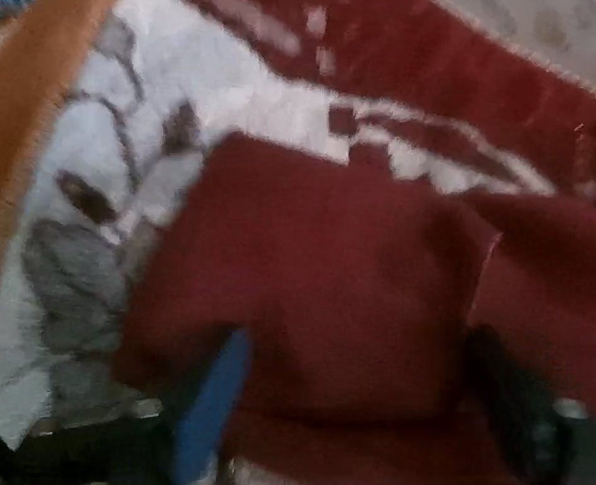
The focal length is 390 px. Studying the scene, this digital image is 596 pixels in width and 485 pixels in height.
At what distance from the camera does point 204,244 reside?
13.4 centimetres

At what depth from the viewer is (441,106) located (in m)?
0.191

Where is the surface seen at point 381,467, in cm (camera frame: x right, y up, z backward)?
(2.2, -6.7, -9.9)

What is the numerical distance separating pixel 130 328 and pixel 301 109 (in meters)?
0.125

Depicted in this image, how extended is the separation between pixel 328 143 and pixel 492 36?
0.476 feet

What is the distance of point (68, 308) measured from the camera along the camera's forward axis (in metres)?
0.126

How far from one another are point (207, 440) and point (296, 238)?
0.072 meters

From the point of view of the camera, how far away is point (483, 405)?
9.9 centimetres

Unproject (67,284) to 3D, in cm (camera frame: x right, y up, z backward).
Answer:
(-8.6, -1.6, -12.6)

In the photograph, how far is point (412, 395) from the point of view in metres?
0.106

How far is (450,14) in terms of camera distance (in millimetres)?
209

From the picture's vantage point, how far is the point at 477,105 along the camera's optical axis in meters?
0.189

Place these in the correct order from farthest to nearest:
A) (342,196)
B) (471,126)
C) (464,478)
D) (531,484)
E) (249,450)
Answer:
1. (471,126)
2. (342,196)
3. (249,450)
4. (464,478)
5. (531,484)

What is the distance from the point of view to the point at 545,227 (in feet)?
0.369

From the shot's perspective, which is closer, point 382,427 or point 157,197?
point 382,427

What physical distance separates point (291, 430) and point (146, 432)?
54mm

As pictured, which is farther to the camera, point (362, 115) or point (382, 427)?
point (362, 115)

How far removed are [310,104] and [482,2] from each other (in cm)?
15.1

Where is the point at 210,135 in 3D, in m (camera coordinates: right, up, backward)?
(-0.037, 0.044, -0.155)

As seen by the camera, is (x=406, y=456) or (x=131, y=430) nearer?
(x=131, y=430)

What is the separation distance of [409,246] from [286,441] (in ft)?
0.246

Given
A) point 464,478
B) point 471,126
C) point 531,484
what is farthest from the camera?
point 471,126

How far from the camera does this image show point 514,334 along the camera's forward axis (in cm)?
10.6
